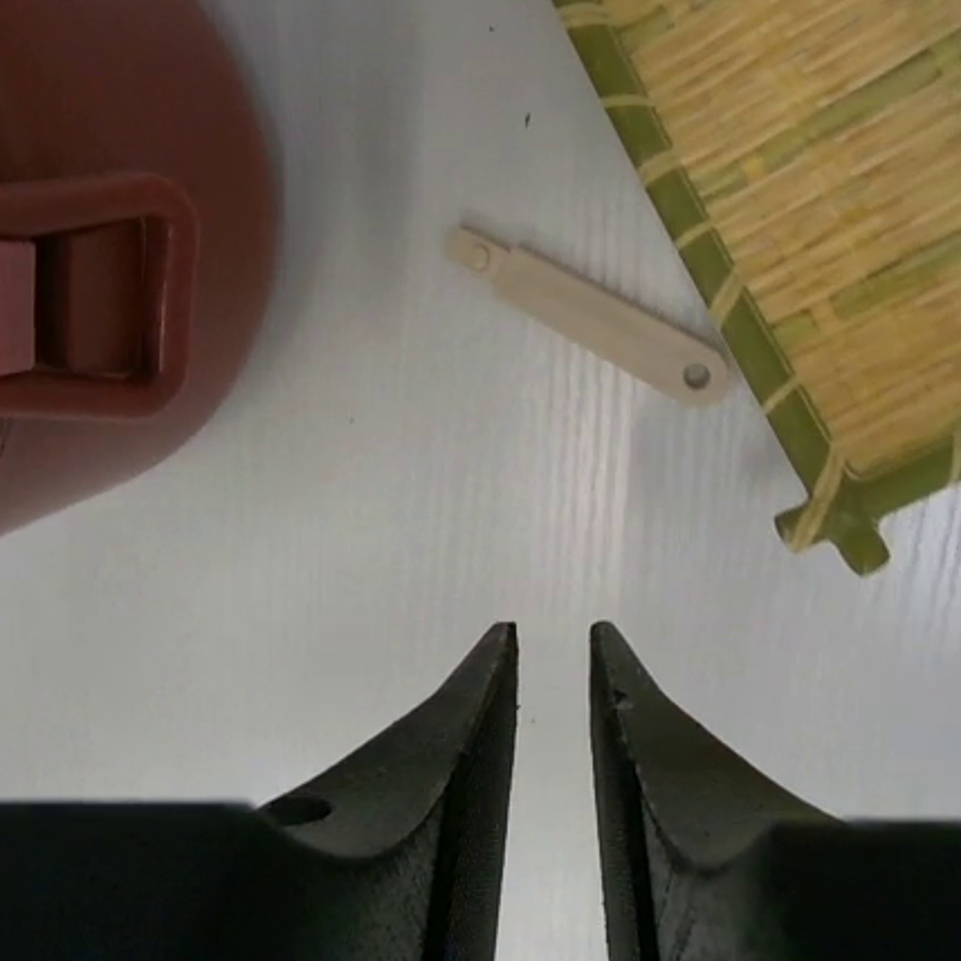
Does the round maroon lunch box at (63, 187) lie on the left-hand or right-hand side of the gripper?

Left.

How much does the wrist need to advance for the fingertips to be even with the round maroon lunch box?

3.2 centimetres.

